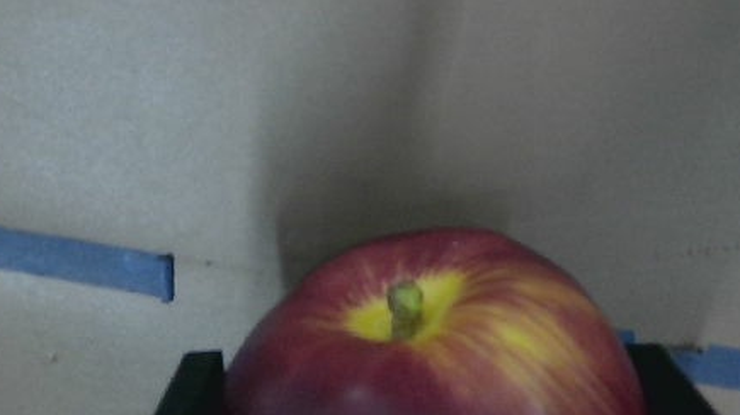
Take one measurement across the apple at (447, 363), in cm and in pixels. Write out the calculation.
True span ≈ 6.7 cm
Endpoints: (232, 363), (630, 363)
Span in pixels = 630 - 232 = 398 px
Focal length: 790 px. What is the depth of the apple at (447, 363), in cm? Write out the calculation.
Distance from the camera = focal length × true span / span in pixels = 790 × 6.7 / 398 = 13.3 cm
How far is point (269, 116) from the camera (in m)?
0.16
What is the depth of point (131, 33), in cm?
15.7
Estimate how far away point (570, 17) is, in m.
0.15
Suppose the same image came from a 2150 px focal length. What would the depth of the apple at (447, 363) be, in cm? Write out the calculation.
Distance from the camera = focal length × true span / span in pixels = 2150 × 6.7 / 398 = 36.2 cm
